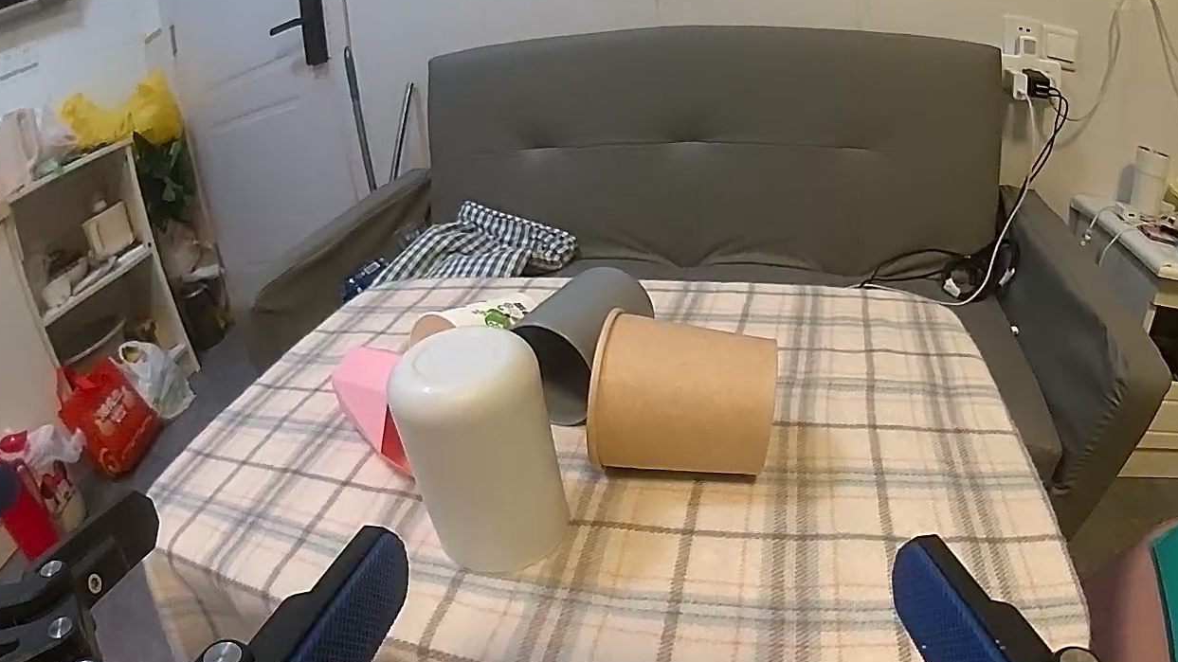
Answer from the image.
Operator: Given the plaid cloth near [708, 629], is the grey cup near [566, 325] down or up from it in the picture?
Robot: Up.
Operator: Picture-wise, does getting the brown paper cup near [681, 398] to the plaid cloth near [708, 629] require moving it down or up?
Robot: Down.
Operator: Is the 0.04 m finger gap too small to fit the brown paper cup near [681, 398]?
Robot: Yes.
